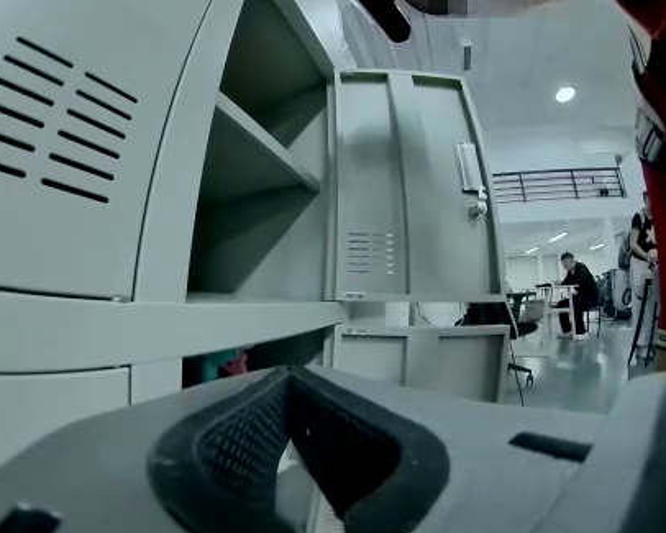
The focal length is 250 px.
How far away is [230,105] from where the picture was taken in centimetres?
21.6

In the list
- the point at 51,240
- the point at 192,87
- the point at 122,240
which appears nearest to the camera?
the point at 51,240

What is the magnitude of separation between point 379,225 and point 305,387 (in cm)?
31.0

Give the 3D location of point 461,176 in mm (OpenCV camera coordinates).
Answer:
(217, -144, 385)

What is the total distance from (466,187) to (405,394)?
0.39 meters

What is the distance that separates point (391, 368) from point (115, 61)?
1.350 ft

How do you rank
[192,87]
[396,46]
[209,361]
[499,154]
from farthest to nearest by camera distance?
[499,154] → [396,46] → [209,361] → [192,87]

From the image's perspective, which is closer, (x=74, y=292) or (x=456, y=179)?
(x=74, y=292)

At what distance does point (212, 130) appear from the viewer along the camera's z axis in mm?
238

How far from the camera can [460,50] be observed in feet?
10.95

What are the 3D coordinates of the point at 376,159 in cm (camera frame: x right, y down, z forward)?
(7.5, -17.2, 38.7)

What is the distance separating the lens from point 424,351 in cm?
34.1

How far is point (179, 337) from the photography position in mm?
114

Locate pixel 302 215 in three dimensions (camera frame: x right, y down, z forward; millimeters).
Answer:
(-53, -91, 432)

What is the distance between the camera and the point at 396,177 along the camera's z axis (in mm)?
383

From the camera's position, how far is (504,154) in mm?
5276

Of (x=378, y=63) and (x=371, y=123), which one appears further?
(x=378, y=63)

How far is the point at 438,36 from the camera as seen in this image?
122.89 inches

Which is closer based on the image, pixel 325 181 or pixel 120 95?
pixel 120 95

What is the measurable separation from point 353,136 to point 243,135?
0.682ft

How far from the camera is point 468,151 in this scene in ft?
1.27

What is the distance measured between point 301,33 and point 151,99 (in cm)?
35.9

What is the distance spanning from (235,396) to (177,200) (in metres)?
0.10
